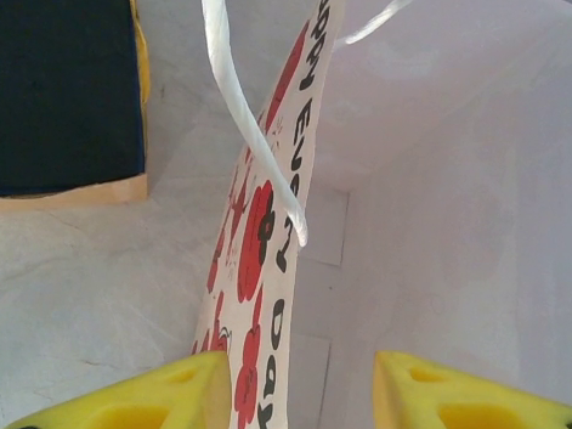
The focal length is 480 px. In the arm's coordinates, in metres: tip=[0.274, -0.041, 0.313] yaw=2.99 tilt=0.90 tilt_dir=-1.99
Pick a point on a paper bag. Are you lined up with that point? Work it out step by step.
Paper bag: pixel (457, 170)
Spot straight below the gripper: (173, 391)
Gap right in the picture ≈ 0.135 m
Gap up in the picture ≈ 0.117 m
Picture right, in the arm's axes = (cos(yaw), sin(yaw)) = (cos(2.99), sin(2.99)) = (-0.989, 0.151)
Picture up, in the arm's axes = (-sin(yaw), cos(yaw)) = (-0.151, -0.989)
Move = gap right × picture right + gap up × picture up = 0.135 × (-0.989, 0.151) + 0.117 × (-0.151, -0.989) = (-0.151, -0.095) m
Target = tip + move = (0.274, -0.041) + (-0.151, -0.095) = (0.123, -0.136) m
Distance to move = √((-0.151)² + (-0.095)²) = 0.178 m
Lined up (within 0.02 m)? 0.178 ≥ 0.02, so no
